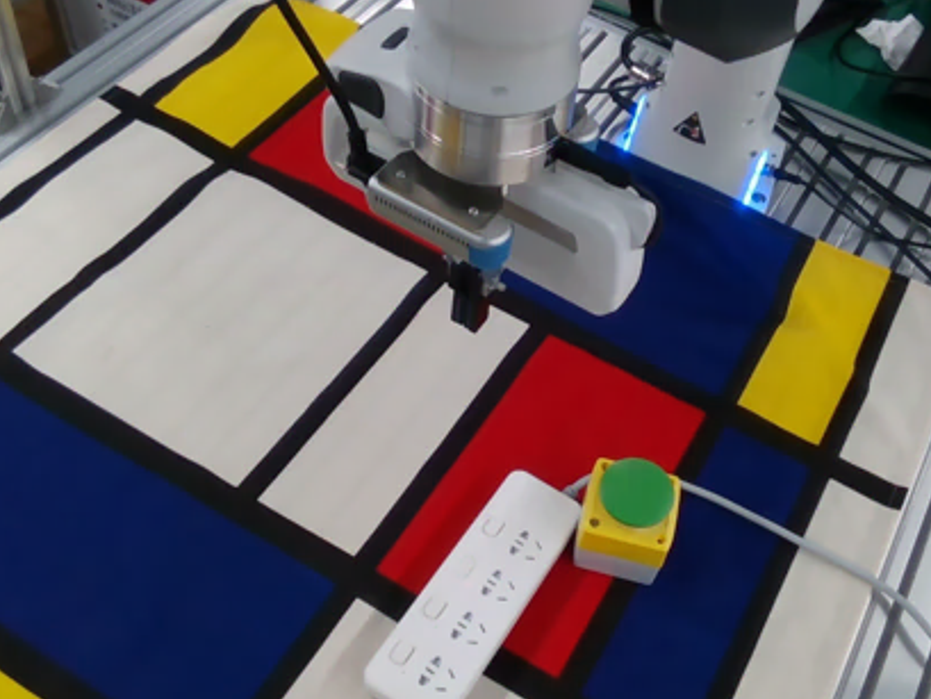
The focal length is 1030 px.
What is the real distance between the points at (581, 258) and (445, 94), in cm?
11.9
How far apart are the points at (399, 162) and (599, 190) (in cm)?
12.4
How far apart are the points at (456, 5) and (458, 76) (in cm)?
3.9
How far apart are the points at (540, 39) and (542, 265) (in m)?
0.147
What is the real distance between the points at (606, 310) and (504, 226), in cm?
7.3
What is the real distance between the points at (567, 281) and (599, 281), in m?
0.022
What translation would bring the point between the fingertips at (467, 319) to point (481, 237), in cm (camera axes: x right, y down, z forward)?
1.4, -4.3, -9.8
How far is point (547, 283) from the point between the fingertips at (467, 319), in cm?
11.6
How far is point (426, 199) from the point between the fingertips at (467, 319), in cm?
11.7
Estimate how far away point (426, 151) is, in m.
0.521
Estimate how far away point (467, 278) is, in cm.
63.5
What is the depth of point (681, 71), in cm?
101.5
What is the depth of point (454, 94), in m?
0.482
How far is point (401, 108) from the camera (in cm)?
51.4
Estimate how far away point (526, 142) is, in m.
0.505
